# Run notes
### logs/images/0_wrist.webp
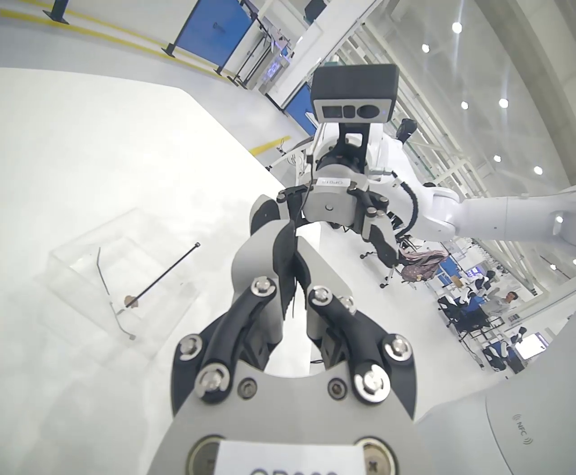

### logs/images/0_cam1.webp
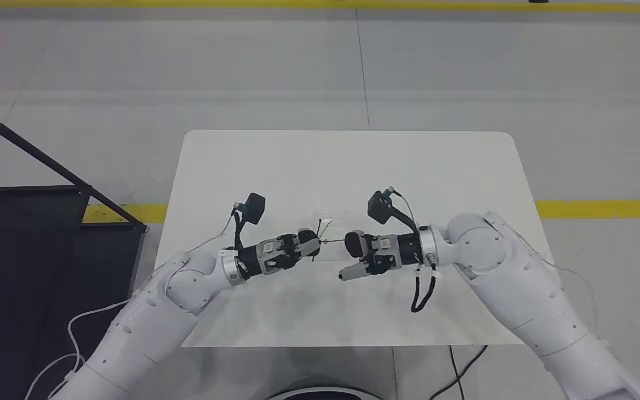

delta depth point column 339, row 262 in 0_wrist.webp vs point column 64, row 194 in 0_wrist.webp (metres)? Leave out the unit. 2.32
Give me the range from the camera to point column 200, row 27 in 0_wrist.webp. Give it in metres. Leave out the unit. 2.45
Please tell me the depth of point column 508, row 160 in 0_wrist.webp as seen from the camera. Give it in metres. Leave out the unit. 4.04
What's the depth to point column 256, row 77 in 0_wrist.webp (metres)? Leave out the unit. 3.91
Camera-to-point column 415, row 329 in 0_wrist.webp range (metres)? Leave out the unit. 2.86
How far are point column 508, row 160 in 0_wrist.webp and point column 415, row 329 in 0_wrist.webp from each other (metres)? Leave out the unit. 4.08
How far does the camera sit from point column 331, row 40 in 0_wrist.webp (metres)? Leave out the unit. 3.53
